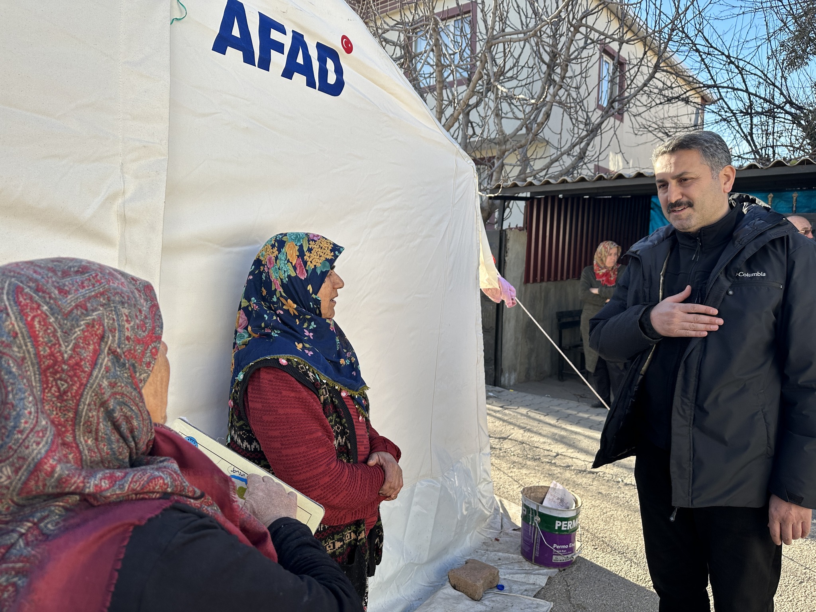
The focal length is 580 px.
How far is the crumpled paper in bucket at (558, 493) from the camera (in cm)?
316.0
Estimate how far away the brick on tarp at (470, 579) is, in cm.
296.9
